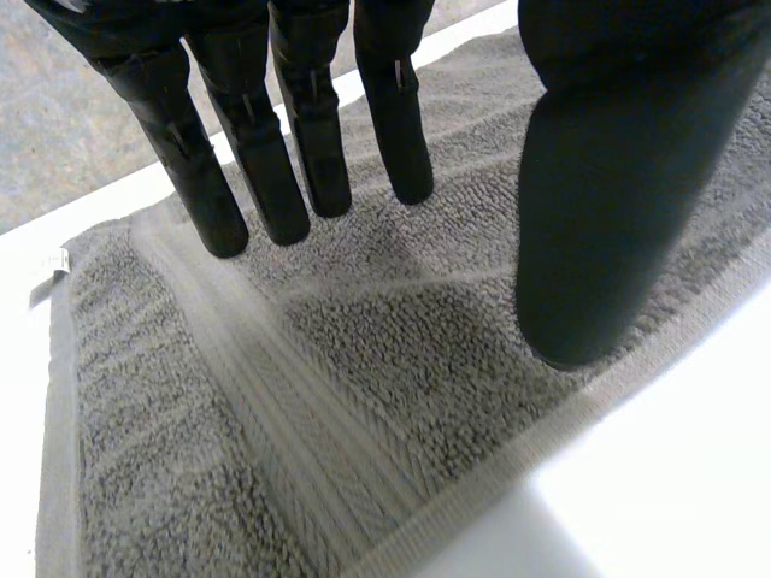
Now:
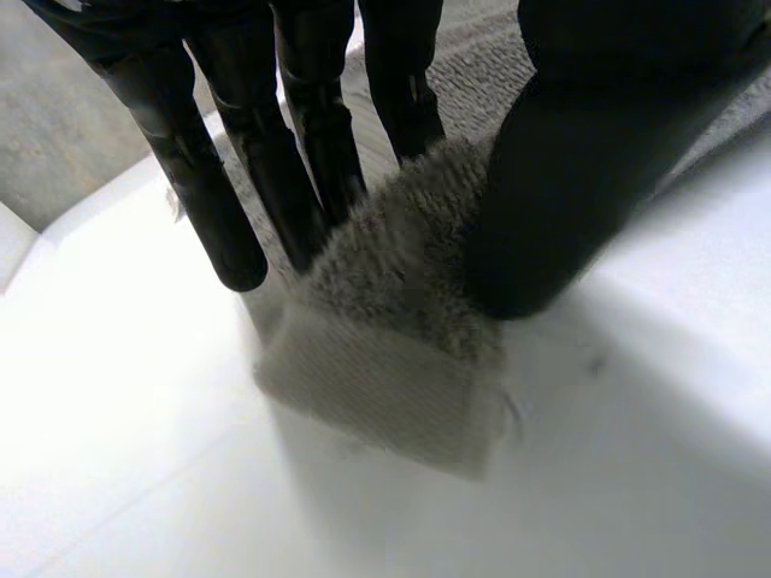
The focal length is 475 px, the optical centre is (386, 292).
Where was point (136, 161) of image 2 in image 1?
[28, 220]
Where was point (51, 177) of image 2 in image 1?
out of view
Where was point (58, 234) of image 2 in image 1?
out of view
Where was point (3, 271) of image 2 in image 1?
out of view
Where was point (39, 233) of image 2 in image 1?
out of view
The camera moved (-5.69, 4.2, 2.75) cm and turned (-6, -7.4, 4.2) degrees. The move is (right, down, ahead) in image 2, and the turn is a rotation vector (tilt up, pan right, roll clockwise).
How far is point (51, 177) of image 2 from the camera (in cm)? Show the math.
Match in image 1: out of view, so can't triangulate
Depth ≈ 55.8 cm
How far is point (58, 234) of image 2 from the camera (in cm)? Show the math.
Match in image 1: out of view, so can't triangulate
Depth ≈ 51.1 cm
